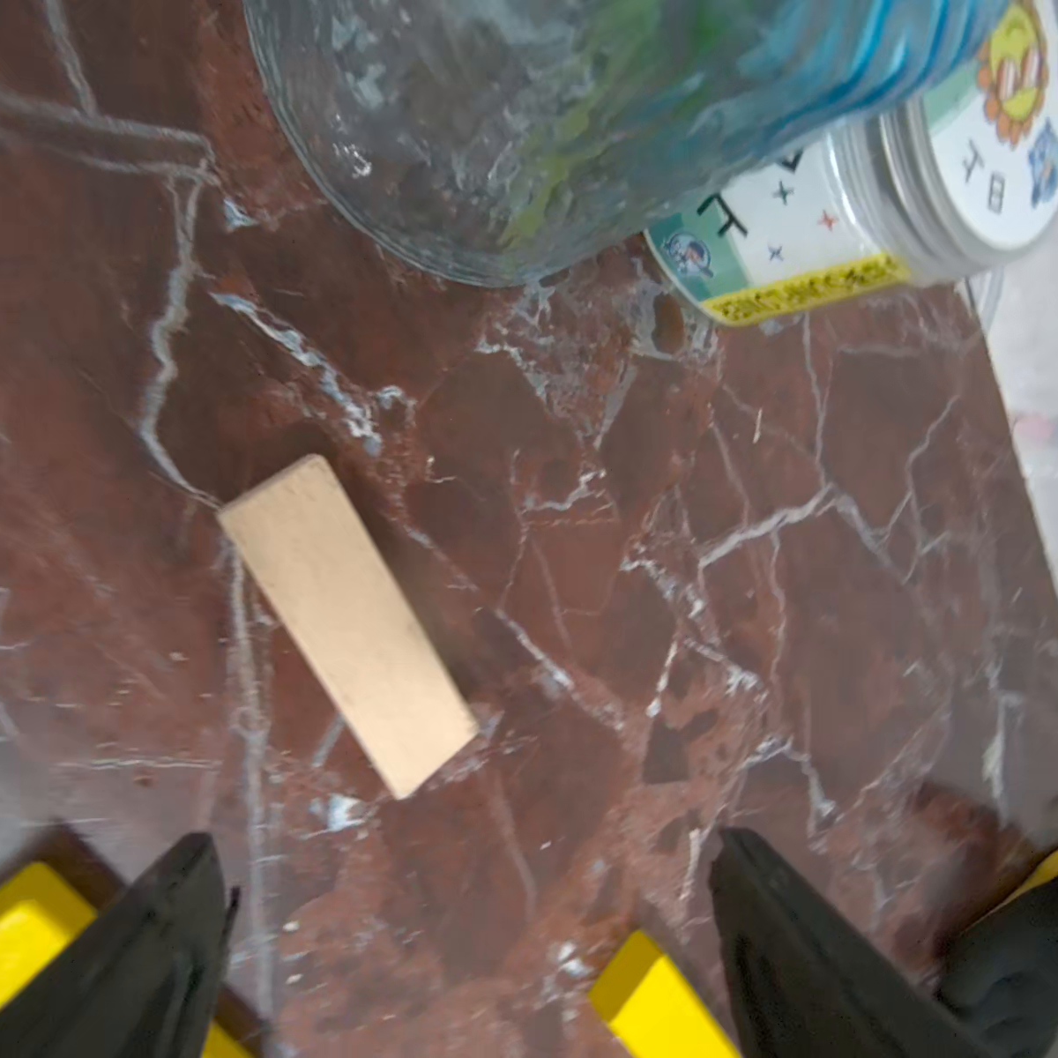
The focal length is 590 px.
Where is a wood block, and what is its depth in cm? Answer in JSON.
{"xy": [292, 526], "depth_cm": 14.9}
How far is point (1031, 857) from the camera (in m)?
0.39
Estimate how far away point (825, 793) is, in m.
0.28
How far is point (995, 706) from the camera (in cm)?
34.9
